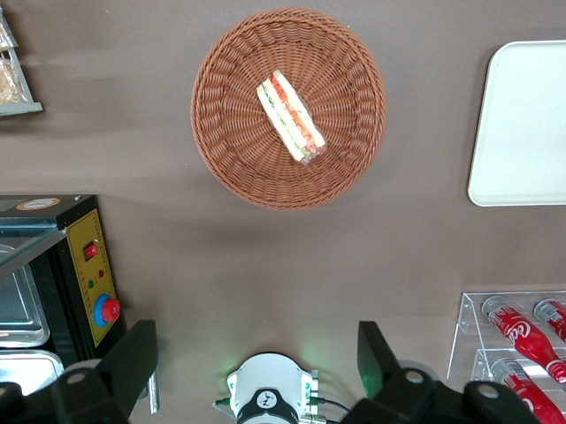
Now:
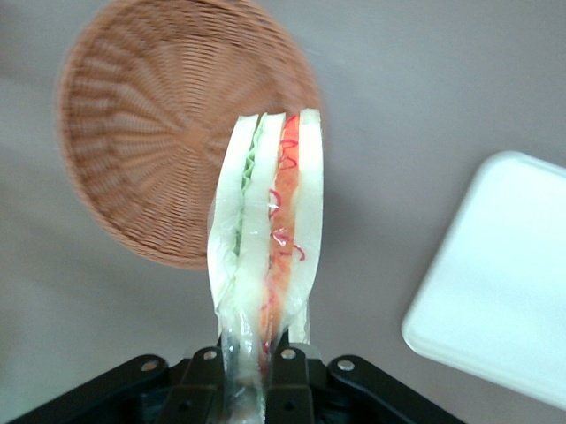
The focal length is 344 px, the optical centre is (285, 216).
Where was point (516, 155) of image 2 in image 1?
[515, 44]
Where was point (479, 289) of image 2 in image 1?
[513, 147]
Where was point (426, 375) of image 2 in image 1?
[495, 223]
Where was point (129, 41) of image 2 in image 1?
[224, 66]
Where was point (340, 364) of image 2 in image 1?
on the gripper
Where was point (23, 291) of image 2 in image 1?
[190, 277]
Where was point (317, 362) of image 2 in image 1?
on the gripper
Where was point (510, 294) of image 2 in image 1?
[536, 142]
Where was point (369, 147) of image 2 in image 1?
[407, 77]
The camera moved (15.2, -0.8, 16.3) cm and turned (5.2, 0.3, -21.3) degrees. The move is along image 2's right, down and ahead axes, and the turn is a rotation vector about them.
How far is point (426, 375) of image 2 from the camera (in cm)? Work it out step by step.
Match in image 1: (495, 223)
Lens distortion: small
Without the rotation = (495, 223) rotated by (-5.2, -0.3, 21.3) degrees = (473, 330)
Shift in x = 473 - 426 = 47 px
Pixels from centre = 473 - 285 = 188 px
Depth = (focal length * move right - pixels from centre * move ahead) / shift = (344 * 15.2 - 188 * 16.3) / 47 = (5228.8 - 3064.4) / 47 = 2164.4 / 47 = 46.1 cm
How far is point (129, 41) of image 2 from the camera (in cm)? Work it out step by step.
Match in image 1: (224, 66)
Lens distortion: small
Without the rotation = (224, 66) rotated by (-5.2, -0.3, 21.3) degrees = (275, 90)
Shift in x = 275 - 129 = 146 px
Pixels from centre = 275 - 285 = -10 px
Depth = (focal length * move right - pixels from centre * move ahead) / shift = (344 * 15.2 - (-10) * 16.3) / 146 = (5228.8 - (-163)) / 146 = 5391.8 / 146 = 36.9 cm
